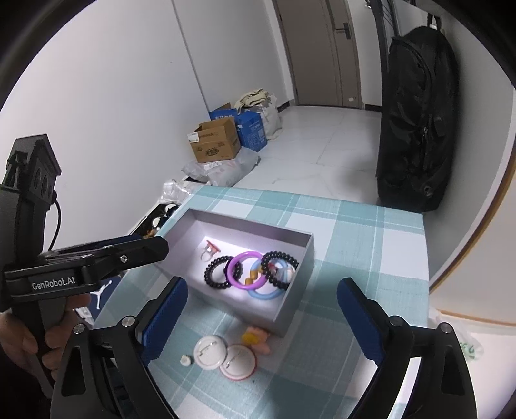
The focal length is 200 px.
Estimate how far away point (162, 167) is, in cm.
105.8
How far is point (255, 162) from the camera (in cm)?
124.6
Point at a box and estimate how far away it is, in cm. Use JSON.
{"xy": [213, 141], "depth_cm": 107.4}
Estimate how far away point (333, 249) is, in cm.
24.8
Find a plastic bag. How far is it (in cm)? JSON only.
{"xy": [224, 173], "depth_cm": 108.9}
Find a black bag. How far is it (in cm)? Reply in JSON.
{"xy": [405, 162], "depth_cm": 31.2}
